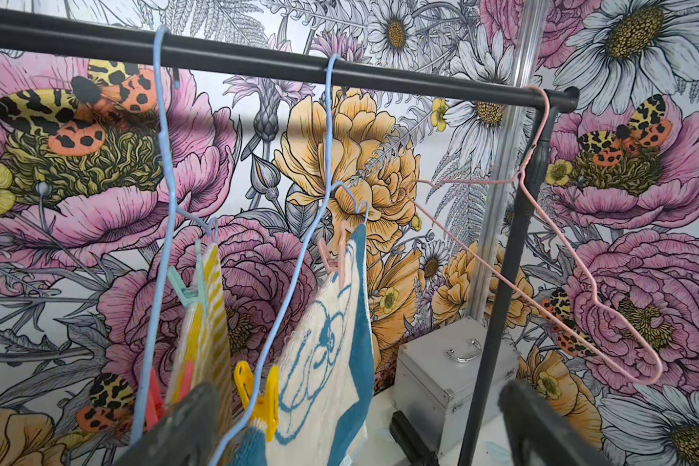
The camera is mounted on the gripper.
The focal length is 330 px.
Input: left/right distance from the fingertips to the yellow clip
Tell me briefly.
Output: Something like 61 mm left.
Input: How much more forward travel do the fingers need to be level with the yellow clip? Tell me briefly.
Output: Close to 74 mm.
